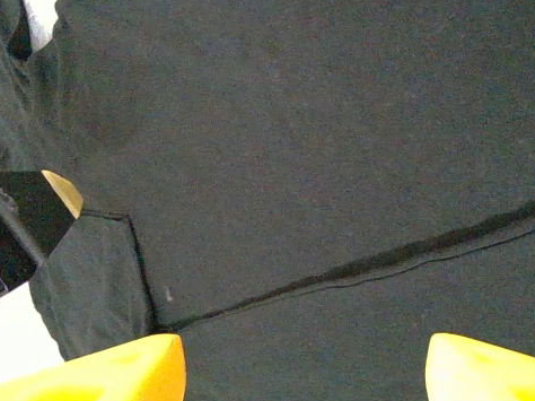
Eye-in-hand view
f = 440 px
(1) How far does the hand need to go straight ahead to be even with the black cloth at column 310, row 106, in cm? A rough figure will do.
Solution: Roughly 15 centimeters.
